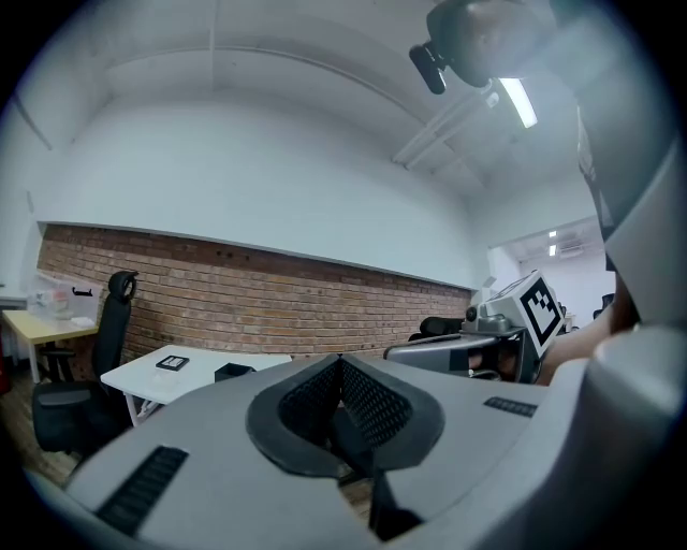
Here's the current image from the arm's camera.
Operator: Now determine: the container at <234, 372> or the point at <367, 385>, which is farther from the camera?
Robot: container at <234, 372>
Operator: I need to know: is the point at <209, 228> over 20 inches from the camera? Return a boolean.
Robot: True
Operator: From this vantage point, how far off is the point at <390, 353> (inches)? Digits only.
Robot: 5.7
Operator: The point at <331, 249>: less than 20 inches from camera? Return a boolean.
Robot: False
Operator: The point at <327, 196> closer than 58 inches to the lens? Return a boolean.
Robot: True
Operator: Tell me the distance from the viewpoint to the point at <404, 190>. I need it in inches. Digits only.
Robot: 61.5
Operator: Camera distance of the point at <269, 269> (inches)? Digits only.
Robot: 40.3
